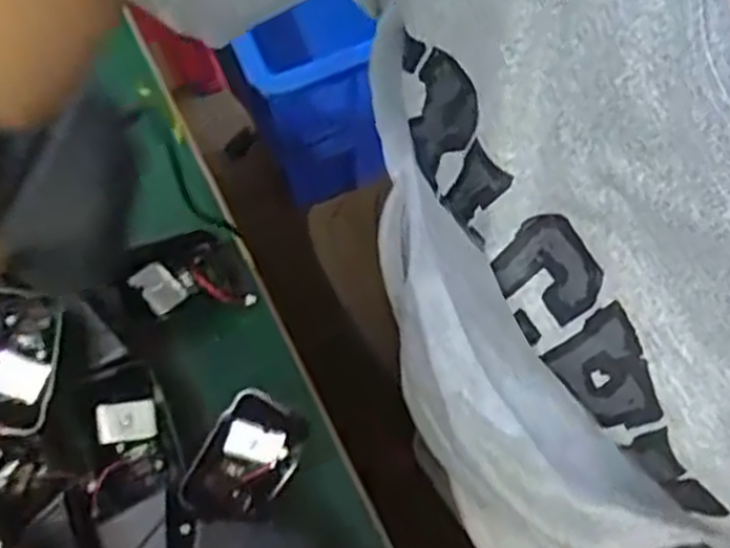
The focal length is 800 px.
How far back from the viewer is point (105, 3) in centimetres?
38.5

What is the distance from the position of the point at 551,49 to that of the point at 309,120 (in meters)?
0.470

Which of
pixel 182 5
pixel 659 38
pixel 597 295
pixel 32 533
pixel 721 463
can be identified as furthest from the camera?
pixel 32 533

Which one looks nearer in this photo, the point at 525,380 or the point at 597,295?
the point at 597,295

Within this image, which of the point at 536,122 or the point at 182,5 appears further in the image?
the point at 182,5

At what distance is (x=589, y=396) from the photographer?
314 mm

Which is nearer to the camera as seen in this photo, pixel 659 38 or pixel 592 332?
pixel 659 38

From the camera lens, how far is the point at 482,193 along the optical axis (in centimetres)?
30.2

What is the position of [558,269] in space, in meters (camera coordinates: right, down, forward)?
(0.075, -0.002, 0.305)

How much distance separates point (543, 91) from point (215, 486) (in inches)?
10.50

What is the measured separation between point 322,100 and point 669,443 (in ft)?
1.613

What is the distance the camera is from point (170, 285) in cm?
47.6

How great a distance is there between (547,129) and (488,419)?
24.3 centimetres

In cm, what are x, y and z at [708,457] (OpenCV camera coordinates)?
(11.8, 6.3, 27.0)

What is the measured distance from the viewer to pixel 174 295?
0.458 m

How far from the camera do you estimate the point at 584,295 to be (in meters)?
0.301

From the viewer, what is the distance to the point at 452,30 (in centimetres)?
29.3

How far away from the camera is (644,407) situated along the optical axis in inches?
11.43

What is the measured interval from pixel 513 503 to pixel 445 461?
0.060 metres

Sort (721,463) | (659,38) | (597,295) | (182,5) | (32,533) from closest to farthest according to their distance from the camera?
(659,38) → (721,463) → (597,295) → (182,5) → (32,533)

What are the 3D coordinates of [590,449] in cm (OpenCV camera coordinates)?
(11.5, 8.9, 40.0)

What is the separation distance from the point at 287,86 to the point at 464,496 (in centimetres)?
35.2

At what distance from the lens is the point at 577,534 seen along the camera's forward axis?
48.6 cm
